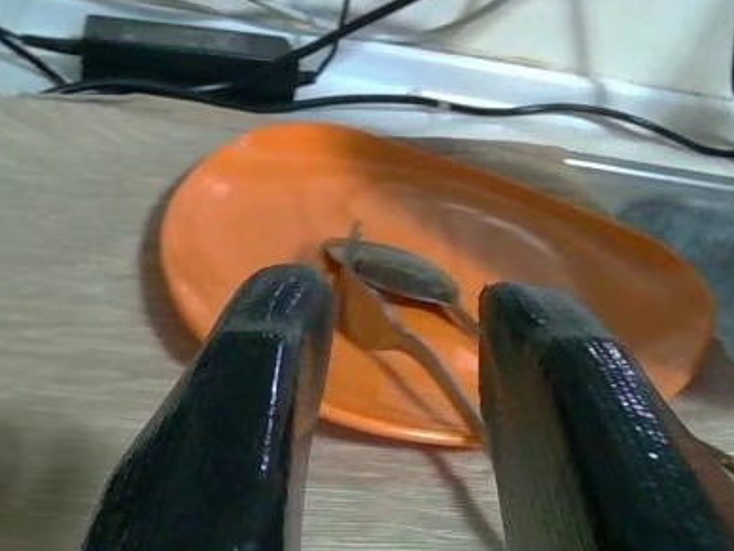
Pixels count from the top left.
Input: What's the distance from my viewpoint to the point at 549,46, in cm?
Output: ~55.6 cm
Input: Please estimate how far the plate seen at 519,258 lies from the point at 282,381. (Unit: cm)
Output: ~29.0 cm
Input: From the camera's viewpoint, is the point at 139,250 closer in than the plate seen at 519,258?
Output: yep
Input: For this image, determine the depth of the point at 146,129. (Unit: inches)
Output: ~14.8 in
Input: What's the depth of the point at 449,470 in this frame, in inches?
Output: ~9.1 in
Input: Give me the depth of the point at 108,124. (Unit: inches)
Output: ~14.7 in
